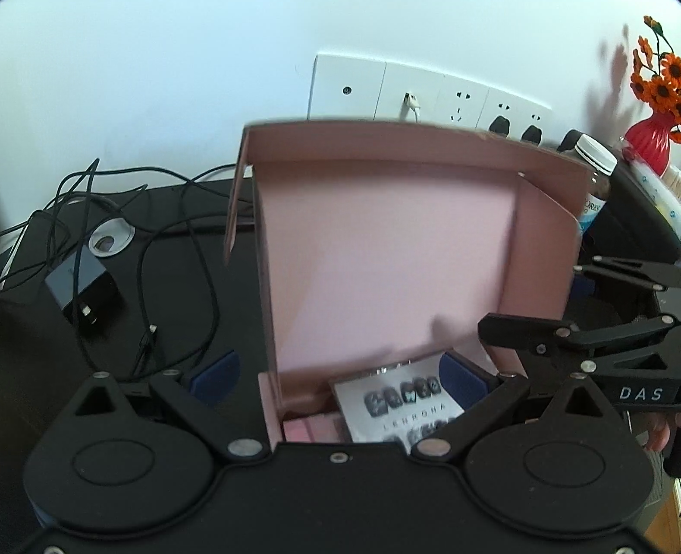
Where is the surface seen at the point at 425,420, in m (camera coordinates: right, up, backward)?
(0.053, -0.089, -0.182)

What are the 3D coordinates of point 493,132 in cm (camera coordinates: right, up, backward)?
(23.8, 22.4, -42.7)

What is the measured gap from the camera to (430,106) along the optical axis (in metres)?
0.38

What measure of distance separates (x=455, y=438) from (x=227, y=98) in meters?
0.38

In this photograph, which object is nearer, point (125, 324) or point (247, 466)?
point (247, 466)

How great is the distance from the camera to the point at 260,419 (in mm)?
208

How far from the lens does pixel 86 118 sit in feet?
0.86

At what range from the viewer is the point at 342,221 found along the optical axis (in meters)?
0.15

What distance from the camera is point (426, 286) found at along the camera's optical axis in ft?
0.61

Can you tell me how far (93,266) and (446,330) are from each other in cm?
29.1

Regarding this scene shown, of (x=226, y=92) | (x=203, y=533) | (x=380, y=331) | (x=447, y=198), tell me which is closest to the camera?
(x=203, y=533)

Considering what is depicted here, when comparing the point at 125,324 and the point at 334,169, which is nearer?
the point at 334,169

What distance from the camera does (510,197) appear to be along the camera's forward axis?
17.6 cm

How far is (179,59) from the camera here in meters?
0.26

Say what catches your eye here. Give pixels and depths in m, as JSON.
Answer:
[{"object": "pink cardboard box", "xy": [381, 263], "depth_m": 0.171}, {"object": "bottle", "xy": [595, 168], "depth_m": 0.313}, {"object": "desk grommet", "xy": [112, 239], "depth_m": 0.282}, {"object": "black charger", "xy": [82, 293], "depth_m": 0.205}]

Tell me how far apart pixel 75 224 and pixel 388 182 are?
1.212ft

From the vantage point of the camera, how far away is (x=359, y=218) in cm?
15.6

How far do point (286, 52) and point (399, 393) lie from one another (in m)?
0.35
